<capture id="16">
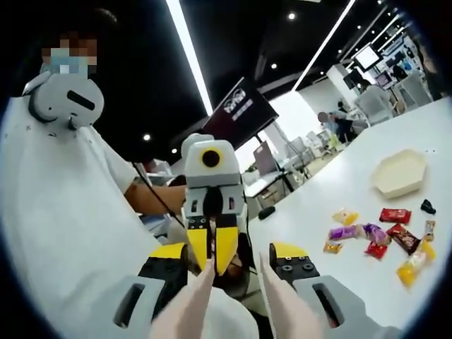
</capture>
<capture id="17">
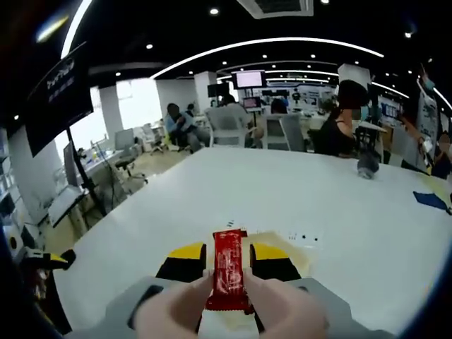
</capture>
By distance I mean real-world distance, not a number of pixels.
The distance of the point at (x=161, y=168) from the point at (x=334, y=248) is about 3.11 m.
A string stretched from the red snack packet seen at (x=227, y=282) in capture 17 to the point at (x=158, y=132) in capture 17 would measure 4.58 m.
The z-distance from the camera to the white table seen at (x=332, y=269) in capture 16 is 0.20 m.
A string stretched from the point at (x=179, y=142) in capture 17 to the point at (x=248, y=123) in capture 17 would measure 1.27 m.
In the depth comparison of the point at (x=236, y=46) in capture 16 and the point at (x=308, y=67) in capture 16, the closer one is the point at (x=236, y=46) in capture 16.
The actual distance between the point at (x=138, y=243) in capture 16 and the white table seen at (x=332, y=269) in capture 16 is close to 0.38 m.
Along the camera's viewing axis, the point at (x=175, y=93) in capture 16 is 2.39 m out.
